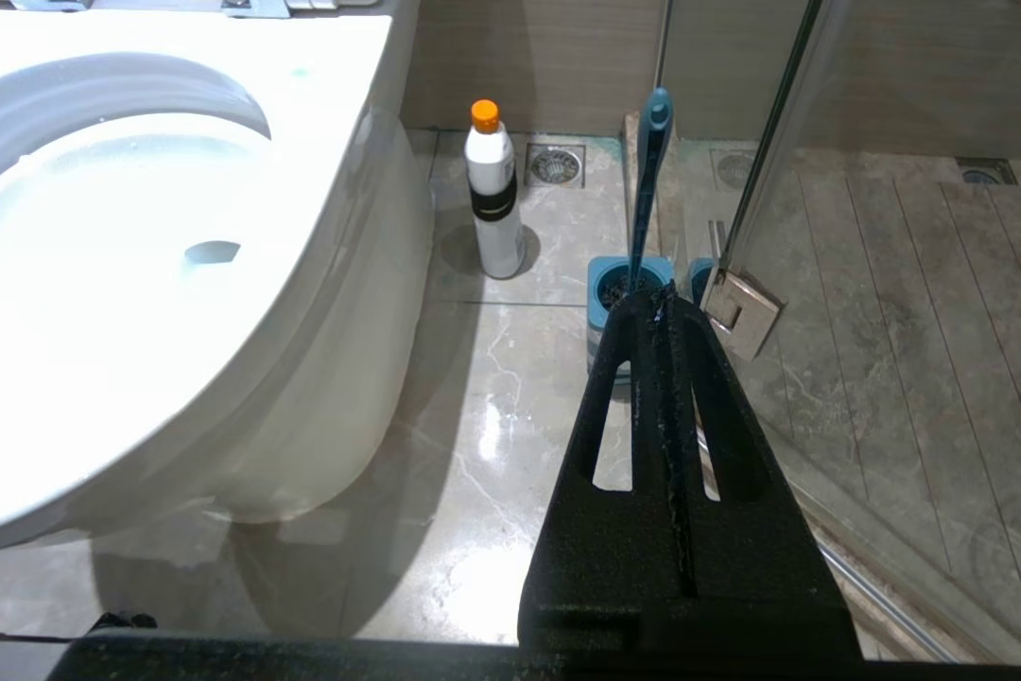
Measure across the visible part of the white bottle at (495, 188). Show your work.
True size ≈ 5.5 cm
Edge pixels: (470, 192), (516, 185)
Apparent size = √((516 - 470)² + (192 - 185)²) = 47 px
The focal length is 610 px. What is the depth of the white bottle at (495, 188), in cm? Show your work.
Distance = focal length · true size / apparent size = 610 · 5.5 / 47 = 71.4 cm
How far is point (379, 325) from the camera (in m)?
0.688
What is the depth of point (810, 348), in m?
0.481
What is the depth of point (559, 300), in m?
0.842
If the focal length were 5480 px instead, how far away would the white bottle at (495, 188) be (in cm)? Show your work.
Distance = focal length · true size / apparent size = 5480 · 5.5 / 47 = 641.3 cm
